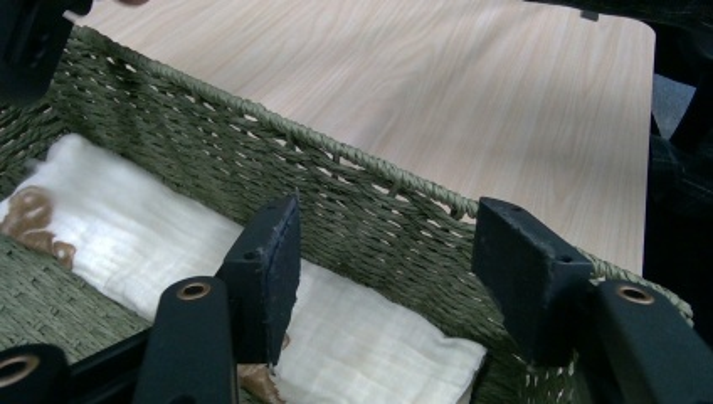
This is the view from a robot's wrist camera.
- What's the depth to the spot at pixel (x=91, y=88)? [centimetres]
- about 22.5cm
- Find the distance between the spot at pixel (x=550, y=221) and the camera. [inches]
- about 11.6in
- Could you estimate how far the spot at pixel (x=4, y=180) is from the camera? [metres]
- about 0.261m
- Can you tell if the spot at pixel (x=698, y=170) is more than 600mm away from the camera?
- no
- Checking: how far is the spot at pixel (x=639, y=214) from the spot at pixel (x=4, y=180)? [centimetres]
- about 49.6cm
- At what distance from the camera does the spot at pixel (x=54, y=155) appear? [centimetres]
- about 27.2cm
